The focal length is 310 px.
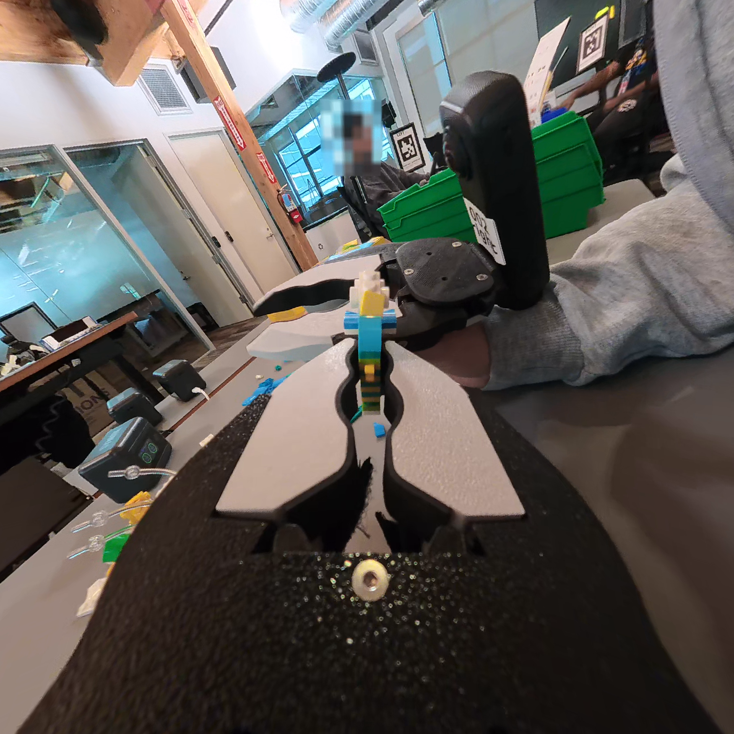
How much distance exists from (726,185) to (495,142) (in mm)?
130

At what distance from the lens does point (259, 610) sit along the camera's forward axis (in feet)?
0.15

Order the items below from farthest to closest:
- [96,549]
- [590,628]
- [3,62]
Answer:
[3,62] → [96,549] → [590,628]

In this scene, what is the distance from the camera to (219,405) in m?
0.45

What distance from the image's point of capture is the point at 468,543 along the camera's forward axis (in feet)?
0.20

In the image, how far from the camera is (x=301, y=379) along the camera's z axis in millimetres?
102

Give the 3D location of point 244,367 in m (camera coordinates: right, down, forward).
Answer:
(-0.221, 0.000, 0.554)

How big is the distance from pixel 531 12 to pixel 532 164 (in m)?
7.65

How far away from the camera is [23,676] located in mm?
203

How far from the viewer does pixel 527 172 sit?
137 mm

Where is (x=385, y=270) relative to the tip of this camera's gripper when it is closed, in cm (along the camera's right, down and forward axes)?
(1.2, -5.6, 6.3)

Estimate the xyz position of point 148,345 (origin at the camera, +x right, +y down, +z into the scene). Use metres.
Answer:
(-2.587, -0.256, 3.653)

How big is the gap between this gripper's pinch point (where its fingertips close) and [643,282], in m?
0.17

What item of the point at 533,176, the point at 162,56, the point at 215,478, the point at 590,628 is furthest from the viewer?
the point at 162,56

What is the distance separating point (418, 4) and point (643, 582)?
725.0cm

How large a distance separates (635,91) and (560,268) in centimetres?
292.2

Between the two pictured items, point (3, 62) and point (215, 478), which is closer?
point (215, 478)

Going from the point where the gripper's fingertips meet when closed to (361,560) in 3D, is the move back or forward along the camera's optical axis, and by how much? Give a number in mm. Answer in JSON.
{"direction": "back", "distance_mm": 92}

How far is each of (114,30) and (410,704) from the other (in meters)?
5.14

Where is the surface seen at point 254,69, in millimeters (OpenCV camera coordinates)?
(-1456, -3862, 3996)

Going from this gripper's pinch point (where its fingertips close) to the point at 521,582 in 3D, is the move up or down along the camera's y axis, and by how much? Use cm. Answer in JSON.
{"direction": "down", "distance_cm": 4.4}

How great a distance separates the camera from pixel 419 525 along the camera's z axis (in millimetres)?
71

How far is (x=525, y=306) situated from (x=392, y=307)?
91mm

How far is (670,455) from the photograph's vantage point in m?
0.15

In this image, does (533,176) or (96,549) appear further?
(96,549)

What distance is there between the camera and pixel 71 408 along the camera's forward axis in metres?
1.60

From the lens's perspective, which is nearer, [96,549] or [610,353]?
[610,353]
